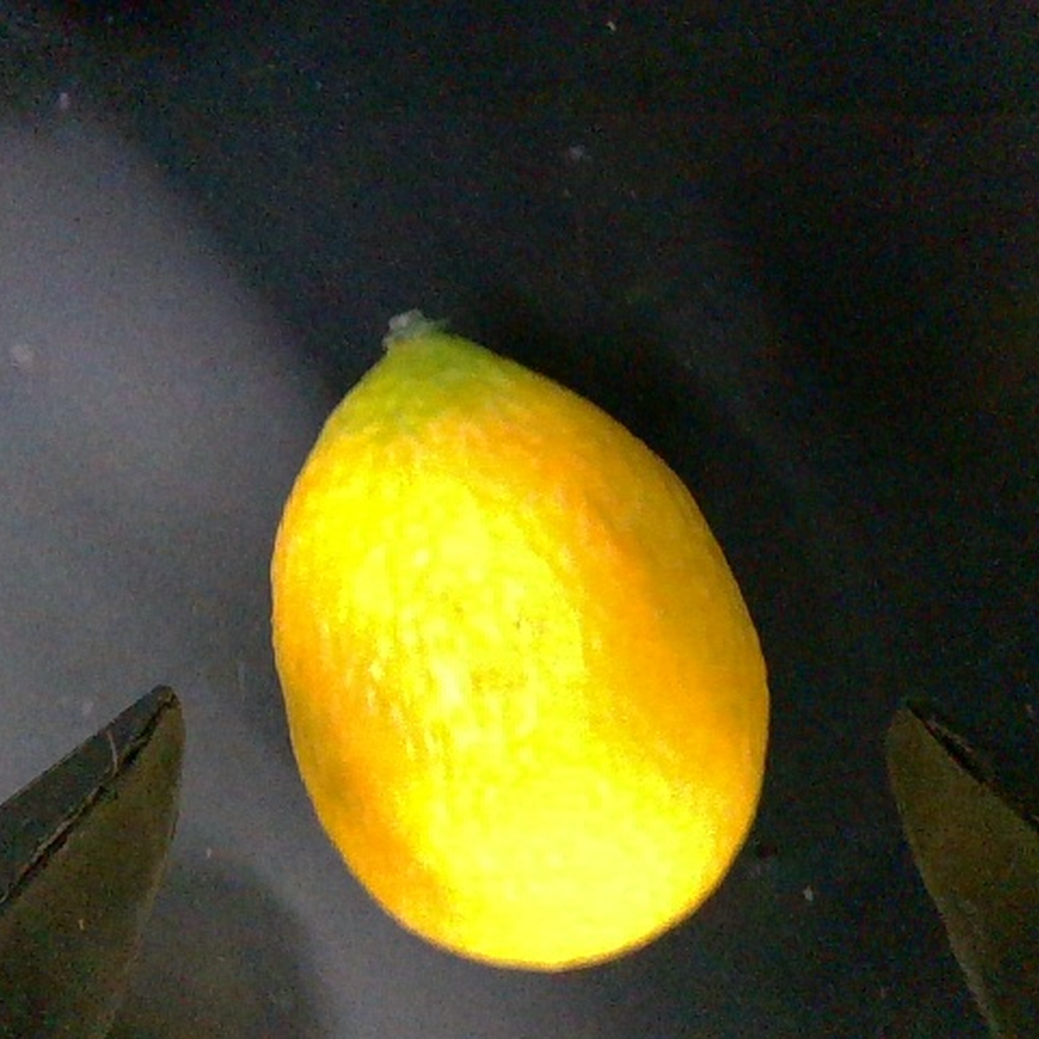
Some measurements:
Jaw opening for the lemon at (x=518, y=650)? approx. 2.6 inches
